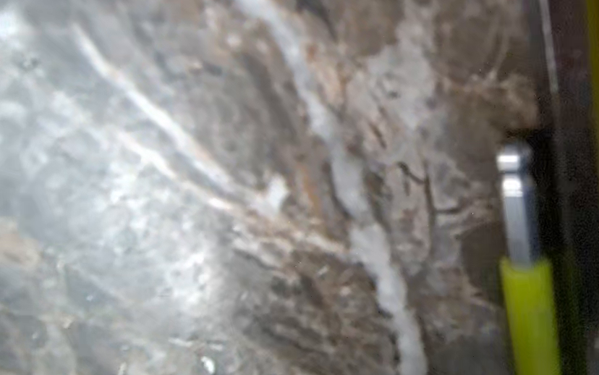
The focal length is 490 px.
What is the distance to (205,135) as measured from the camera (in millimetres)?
74

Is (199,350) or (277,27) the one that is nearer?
(277,27)

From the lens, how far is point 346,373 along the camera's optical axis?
3.52 inches

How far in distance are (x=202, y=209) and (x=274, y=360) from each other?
3.0 centimetres

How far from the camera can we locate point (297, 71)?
0.069 metres

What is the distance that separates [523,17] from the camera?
6.2 cm

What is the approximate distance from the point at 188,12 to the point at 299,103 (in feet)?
0.060

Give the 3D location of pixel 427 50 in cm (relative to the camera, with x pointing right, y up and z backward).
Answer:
(1.8, 1.8, -6.6)

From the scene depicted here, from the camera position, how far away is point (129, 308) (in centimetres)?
8.8

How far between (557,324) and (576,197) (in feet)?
0.074

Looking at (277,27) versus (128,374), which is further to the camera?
(128,374)

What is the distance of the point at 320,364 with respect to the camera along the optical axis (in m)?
0.089

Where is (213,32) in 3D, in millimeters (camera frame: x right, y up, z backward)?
(-11, 20, -68)

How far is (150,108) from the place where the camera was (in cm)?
7.4

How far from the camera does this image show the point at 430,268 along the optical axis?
0.260 feet

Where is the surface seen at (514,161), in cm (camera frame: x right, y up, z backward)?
(3.2, 0.4, -6.8)

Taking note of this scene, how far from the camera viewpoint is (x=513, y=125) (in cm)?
6.8

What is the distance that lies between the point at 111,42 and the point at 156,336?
46mm

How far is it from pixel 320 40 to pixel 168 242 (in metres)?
0.038
